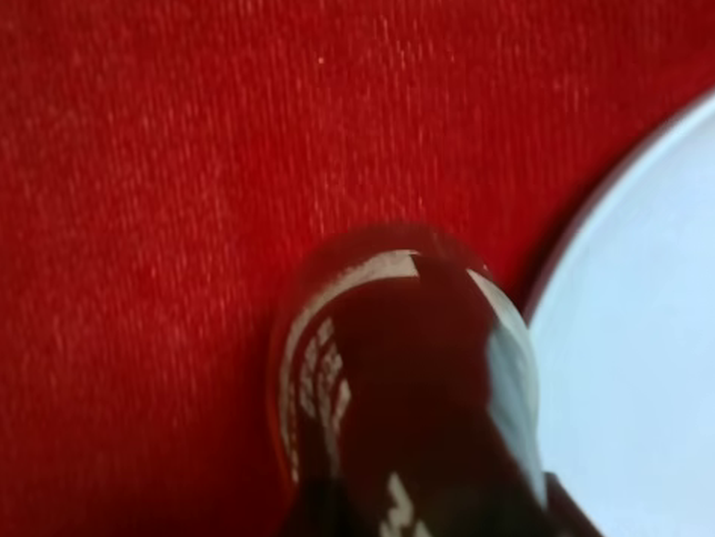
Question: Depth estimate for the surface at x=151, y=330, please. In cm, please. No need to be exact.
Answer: 25 centimeters

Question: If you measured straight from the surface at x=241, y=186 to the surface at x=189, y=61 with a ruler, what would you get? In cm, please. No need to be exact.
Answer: 3 centimeters

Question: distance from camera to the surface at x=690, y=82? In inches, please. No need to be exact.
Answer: 9 inches

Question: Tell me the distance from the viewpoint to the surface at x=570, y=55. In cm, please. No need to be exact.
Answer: 23 centimeters

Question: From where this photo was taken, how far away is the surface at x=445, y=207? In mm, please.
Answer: 244 millimeters

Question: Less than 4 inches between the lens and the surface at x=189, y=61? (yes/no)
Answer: No

